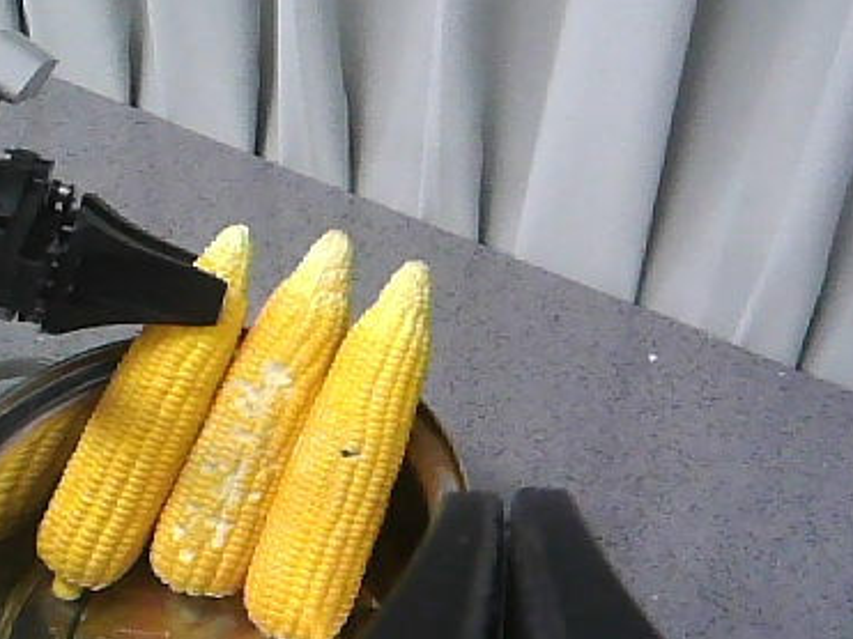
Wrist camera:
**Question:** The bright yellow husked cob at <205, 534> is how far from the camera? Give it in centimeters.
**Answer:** 51.5 centimeters or so.

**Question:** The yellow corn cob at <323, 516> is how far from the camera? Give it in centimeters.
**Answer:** 49.8 centimeters or so.

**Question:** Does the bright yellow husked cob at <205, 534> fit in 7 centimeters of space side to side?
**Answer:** yes

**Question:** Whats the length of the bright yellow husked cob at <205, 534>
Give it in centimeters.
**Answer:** Around 17.8 centimeters long.

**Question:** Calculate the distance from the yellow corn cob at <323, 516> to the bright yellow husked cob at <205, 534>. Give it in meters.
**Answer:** 0.059 meters or so.

